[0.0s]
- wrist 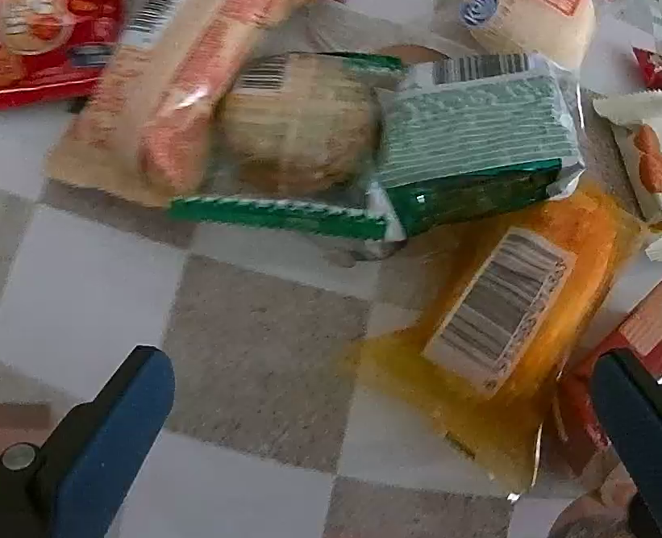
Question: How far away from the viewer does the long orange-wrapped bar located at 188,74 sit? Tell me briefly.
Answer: I'd estimate 14.6cm.

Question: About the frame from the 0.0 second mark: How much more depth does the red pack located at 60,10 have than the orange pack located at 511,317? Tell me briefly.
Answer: It's 2.1cm farther away.

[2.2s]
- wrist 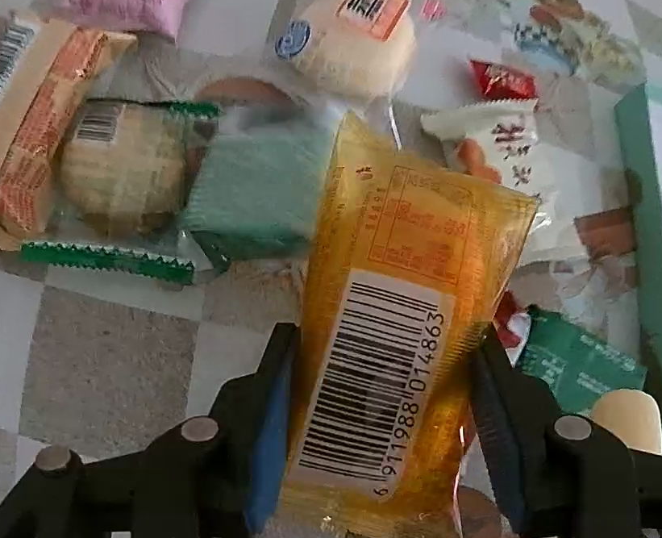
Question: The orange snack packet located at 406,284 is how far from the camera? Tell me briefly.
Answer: 10.7cm.

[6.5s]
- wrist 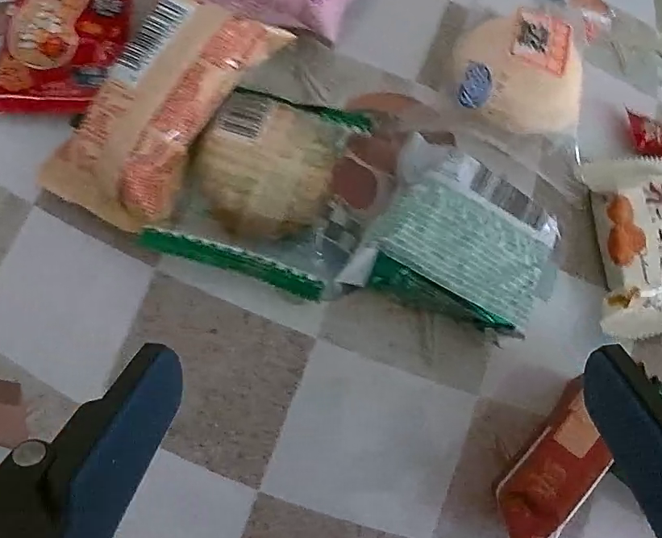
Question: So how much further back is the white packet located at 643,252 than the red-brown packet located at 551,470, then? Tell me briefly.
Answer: 4.3cm.

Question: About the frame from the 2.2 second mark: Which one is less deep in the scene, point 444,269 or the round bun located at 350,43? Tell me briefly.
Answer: Point 444,269 is closer.

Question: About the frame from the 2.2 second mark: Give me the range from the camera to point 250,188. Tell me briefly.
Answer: About 16.0cm.

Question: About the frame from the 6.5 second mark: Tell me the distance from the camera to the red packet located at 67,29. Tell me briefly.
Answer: That's 17.4cm.

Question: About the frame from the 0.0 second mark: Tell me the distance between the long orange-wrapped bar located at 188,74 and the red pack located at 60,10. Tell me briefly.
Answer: About 7.4cm.

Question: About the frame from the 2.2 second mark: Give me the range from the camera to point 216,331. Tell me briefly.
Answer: About 18.9cm from the camera.

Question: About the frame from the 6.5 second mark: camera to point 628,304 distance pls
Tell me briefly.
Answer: Point 628,304 sits about 17.7cm away.

